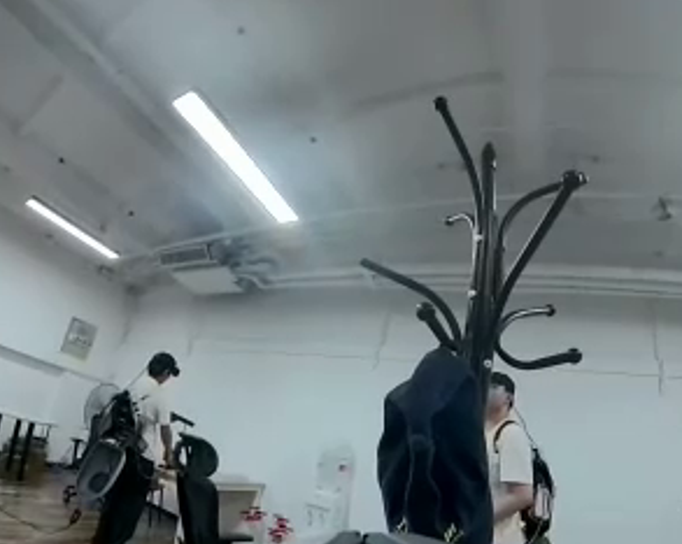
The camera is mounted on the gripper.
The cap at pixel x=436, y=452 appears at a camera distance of 1.0 ft.
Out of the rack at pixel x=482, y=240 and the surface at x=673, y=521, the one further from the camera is the surface at x=673, y=521.
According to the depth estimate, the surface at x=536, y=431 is 7.8 ft from the camera.
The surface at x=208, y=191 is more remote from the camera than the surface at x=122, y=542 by 5.6 ft.
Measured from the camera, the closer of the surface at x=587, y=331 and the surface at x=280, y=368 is the surface at x=587, y=331.
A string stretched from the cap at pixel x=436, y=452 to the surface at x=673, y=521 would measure 10.2 ft.
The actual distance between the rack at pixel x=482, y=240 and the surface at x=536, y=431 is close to 8.6 ft.
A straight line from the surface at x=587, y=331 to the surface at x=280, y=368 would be 10.2 ft long.
